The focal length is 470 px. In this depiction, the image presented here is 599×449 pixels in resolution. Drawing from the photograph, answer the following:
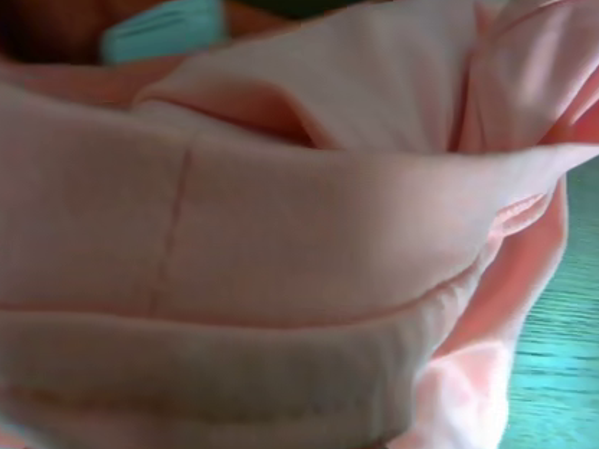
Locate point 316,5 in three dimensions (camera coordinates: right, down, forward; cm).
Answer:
(0.6, -8.2, 17.4)

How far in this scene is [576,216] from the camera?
0.677 feet

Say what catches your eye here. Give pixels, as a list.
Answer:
- pink cloth (274, 223)

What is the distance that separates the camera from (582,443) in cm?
25.3

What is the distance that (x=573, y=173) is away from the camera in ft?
0.652

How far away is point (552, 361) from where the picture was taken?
0.233 meters

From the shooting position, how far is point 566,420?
247 millimetres

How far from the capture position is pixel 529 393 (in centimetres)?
24.0

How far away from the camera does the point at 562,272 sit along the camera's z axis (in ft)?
0.709

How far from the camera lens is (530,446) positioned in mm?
253
